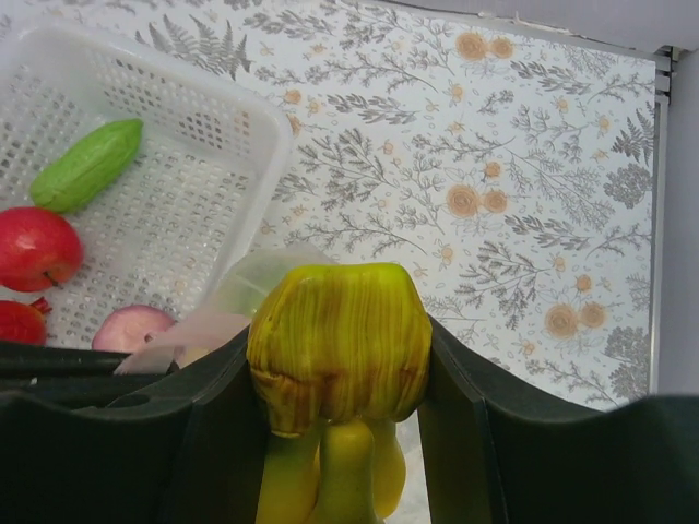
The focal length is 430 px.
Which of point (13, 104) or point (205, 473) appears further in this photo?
point (13, 104)

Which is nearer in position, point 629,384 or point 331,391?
point 331,391

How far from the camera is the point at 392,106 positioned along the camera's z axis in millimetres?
512

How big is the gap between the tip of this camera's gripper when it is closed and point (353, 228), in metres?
0.343

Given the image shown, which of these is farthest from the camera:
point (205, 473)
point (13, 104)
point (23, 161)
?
point (23, 161)

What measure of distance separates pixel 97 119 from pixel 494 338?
0.503 meters

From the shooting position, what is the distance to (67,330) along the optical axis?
17.00 inches

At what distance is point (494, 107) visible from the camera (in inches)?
20.71

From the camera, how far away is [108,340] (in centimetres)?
37.6

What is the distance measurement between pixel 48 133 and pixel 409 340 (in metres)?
0.471

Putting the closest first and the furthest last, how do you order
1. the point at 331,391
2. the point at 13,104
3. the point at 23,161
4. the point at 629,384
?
the point at 331,391 → the point at 13,104 → the point at 23,161 → the point at 629,384

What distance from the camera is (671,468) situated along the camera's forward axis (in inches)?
1.29

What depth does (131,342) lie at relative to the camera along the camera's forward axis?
0.378 metres

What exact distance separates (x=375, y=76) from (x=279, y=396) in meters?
0.488

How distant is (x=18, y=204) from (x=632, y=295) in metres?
0.682

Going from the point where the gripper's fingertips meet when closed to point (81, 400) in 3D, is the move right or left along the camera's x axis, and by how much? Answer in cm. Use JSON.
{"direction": "left", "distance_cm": 7.3}

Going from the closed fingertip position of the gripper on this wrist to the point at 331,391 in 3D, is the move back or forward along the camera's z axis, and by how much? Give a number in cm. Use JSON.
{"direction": "back", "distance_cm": 4.1}

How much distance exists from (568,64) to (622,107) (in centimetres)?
8.8

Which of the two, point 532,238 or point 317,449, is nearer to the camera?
point 317,449

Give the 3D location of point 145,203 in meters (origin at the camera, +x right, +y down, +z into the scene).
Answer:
(-0.220, -0.068, 0.459)

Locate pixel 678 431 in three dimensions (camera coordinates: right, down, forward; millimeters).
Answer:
(25, 13, 32)

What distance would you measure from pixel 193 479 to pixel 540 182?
0.537m

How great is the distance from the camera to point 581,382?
0.490 m

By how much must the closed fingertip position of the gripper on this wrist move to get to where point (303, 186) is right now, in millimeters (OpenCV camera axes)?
(-52, -111, 337)

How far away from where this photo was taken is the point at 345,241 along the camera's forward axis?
48.3 cm

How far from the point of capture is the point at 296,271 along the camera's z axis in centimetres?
10.9

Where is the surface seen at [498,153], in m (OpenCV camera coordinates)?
(0.180, -0.138, 0.518)
